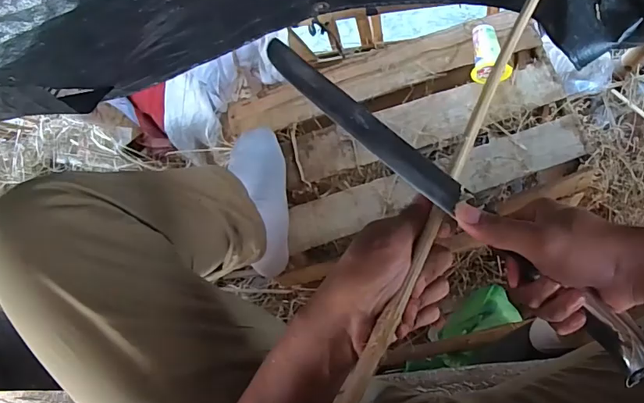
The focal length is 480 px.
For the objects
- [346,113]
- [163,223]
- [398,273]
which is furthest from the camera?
[163,223]

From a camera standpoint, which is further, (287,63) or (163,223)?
(163,223)

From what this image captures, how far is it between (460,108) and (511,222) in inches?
22.75

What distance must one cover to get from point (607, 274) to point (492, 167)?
1.768 ft

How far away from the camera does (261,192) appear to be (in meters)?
0.790

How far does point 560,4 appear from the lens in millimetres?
533

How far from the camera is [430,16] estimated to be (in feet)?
4.490

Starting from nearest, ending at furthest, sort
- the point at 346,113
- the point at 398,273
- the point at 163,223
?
the point at 398,273 → the point at 346,113 → the point at 163,223

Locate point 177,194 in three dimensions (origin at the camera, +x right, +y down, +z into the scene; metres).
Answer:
(-0.167, -0.010, 0.536)

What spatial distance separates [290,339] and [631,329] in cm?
25.1

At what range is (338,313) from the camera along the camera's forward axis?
32.5 centimetres

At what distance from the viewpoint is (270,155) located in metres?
0.842

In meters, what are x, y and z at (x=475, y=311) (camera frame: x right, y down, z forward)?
(0.337, 0.245, 1.007)

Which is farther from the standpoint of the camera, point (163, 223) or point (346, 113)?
point (163, 223)

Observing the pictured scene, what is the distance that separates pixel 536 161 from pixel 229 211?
52.8cm

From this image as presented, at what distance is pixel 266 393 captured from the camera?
13.38 inches

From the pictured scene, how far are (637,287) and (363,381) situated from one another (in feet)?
0.670

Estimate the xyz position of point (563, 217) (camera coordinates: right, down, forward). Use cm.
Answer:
(16.2, 0.9, 29.5)

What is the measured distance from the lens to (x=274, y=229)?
31.01 inches

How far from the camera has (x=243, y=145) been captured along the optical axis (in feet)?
2.860

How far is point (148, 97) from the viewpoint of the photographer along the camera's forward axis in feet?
2.577

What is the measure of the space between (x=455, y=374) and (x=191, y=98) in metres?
0.624
